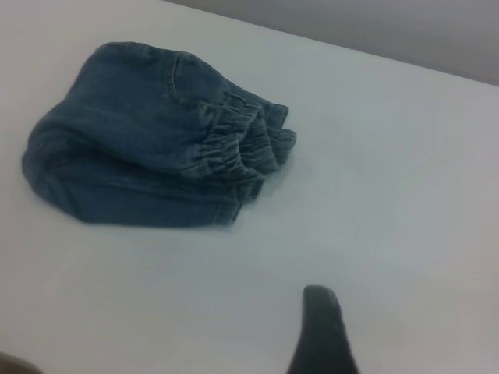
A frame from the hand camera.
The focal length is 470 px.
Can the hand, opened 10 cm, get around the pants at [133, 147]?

No

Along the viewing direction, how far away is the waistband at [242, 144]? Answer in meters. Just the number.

0.487

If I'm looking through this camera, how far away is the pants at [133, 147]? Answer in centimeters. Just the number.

47.9

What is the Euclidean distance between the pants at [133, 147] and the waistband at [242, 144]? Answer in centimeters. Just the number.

10.9

